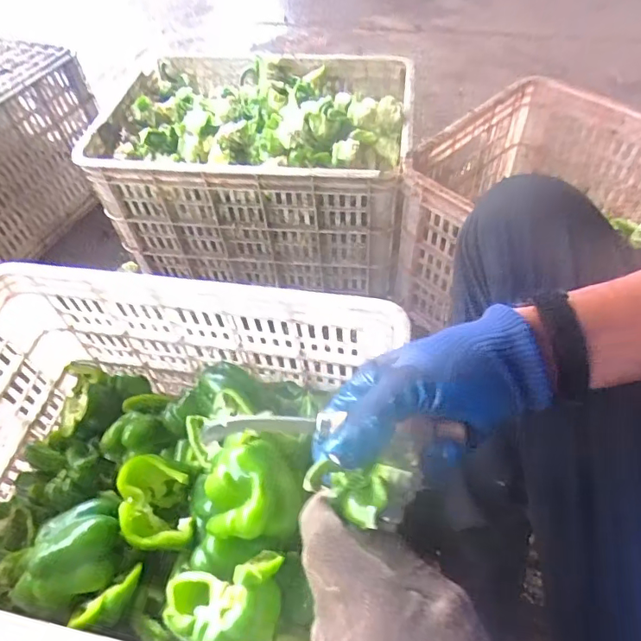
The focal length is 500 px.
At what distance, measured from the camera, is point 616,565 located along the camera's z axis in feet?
1.158

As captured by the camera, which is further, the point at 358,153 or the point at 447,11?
the point at 447,11

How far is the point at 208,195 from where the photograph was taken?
741 mm

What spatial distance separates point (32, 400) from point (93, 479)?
0.154m

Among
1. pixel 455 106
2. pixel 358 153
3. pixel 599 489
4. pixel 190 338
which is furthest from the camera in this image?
pixel 455 106

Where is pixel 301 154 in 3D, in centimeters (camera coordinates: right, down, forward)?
(-2.6, -23.0, 68.6)

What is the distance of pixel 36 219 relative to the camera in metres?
1.004

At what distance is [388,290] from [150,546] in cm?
52.9

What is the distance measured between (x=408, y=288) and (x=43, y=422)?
578mm

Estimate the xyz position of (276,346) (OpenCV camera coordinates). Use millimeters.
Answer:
(-55, 33, 613)

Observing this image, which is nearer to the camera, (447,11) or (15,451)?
(15,451)

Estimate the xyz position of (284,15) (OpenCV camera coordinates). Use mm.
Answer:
(-95, -812, 1317)

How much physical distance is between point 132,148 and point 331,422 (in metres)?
0.655

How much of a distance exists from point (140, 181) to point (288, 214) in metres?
0.228

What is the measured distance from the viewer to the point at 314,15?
1.308 metres

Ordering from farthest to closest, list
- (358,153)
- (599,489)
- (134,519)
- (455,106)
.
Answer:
(455,106)
(358,153)
(134,519)
(599,489)

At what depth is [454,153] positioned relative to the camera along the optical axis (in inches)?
29.15

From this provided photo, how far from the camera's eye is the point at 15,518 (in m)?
0.596

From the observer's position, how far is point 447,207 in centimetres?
63.6

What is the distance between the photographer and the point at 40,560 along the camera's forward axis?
50.1 cm

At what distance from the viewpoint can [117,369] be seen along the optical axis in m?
0.737

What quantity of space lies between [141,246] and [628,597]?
2.620ft

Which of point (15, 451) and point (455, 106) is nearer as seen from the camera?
point (15, 451)
